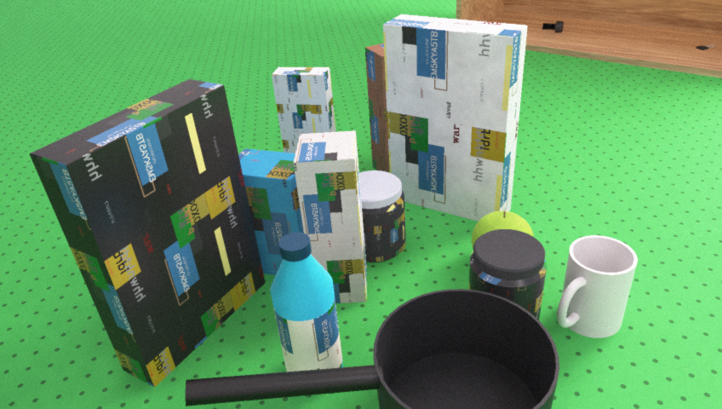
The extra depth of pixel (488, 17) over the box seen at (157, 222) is 1138 millimeters.
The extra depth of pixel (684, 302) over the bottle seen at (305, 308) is 145 millimeters.
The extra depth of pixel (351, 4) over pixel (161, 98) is 1470 millimeters.
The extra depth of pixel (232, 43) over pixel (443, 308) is 1141 millimeters.
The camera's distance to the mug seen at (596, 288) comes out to 614 millimeters.
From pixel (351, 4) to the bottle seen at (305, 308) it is 1736 millimeters.
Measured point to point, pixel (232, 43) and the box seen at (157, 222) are 1289 millimeters apart.
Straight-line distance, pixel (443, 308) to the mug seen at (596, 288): 170 millimeters.
